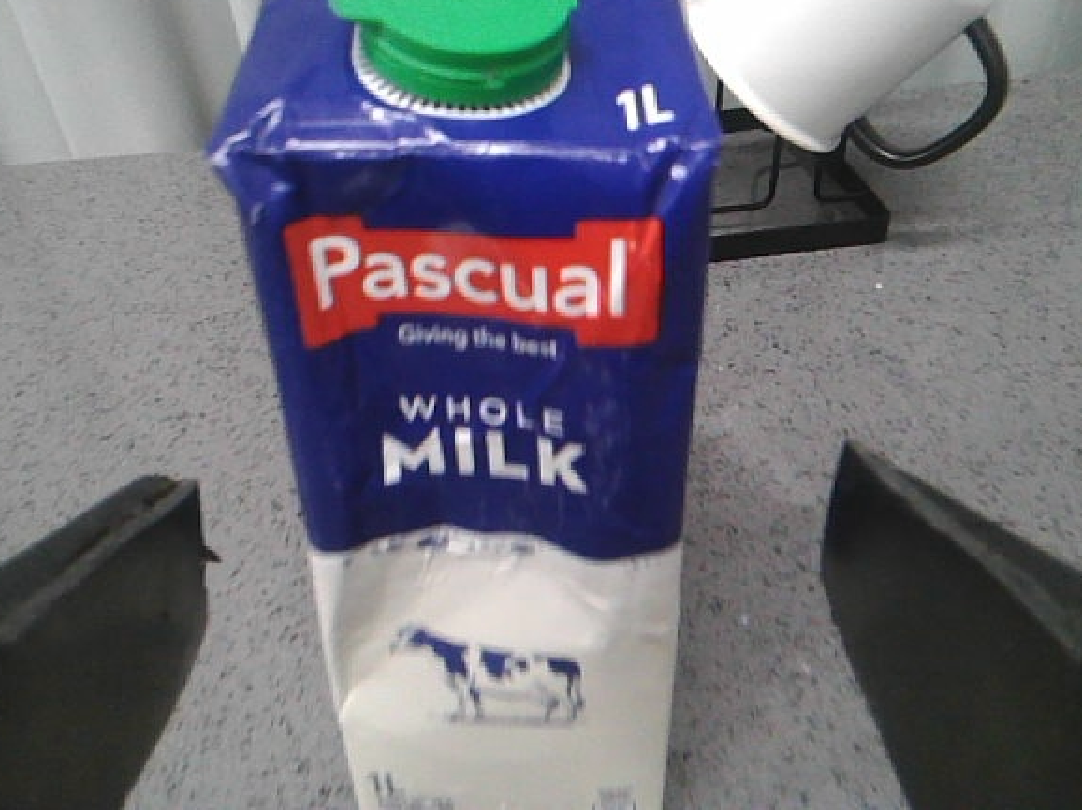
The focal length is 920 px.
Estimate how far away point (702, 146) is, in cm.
12.4
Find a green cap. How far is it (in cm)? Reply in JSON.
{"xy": [450, 15], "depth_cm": 12.5}
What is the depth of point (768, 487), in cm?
31.9
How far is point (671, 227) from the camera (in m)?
0.127
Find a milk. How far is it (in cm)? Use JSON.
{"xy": [493, 382], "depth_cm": 14.6}
